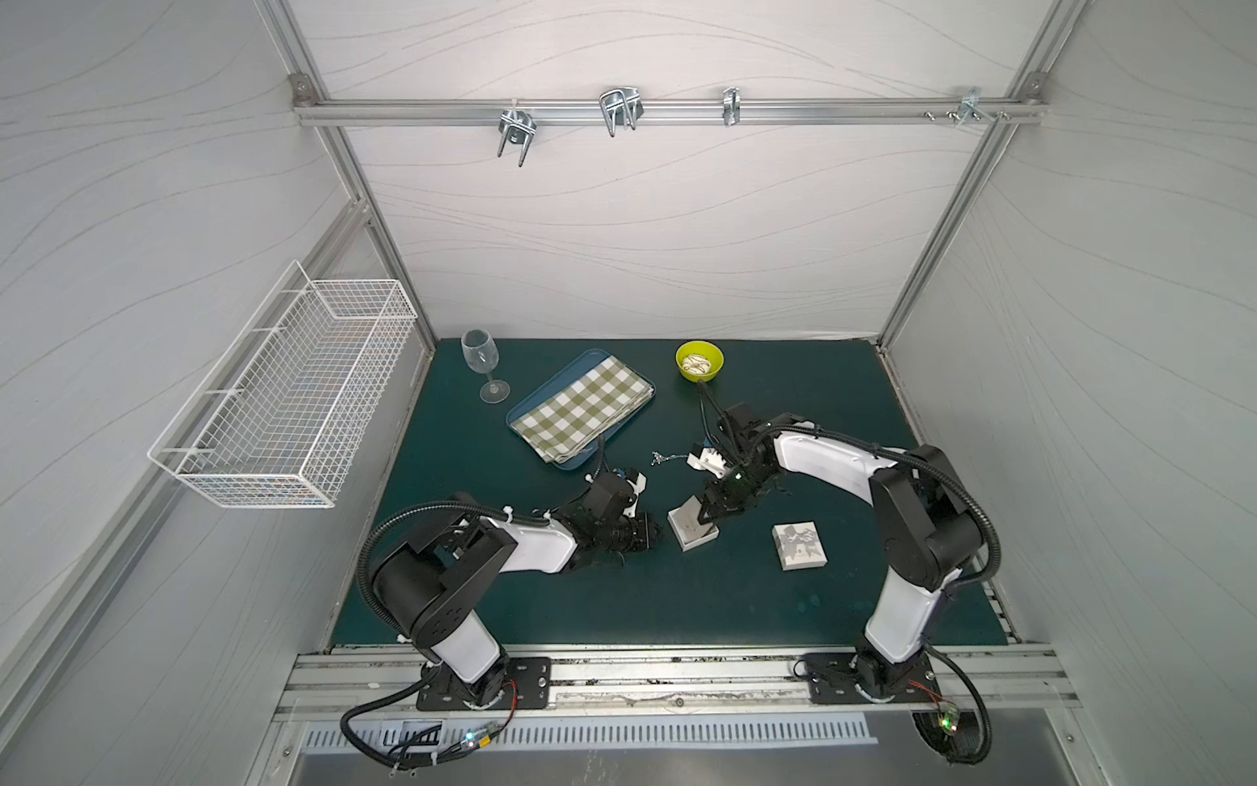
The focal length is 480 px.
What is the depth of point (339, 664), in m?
0.784
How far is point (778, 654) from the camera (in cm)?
79.4
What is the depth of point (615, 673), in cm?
76.8
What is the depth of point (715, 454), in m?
0.869
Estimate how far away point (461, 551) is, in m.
0.523
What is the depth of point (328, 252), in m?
0.824
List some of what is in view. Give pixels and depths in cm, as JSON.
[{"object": "yellow-green plastic bowl", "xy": [713, 354], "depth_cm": 116.5}, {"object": "blue rectangular tray", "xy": [558, 385], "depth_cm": 114.1}, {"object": "green checked cloth", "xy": [572, 420], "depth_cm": 107.7}, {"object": "aluminium base rail", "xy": [592, 684], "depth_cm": 76.4}, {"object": "white wire basket", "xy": [285, 415], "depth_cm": 70.0}, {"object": "white slotted cable duct", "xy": [402, 737], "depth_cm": 73.0}]
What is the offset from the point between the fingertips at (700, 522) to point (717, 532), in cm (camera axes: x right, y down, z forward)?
3.2, 2.0, 0.5
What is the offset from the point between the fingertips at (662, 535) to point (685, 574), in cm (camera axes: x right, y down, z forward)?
4.1, 6.2, -2.9
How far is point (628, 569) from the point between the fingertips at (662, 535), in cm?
8.9
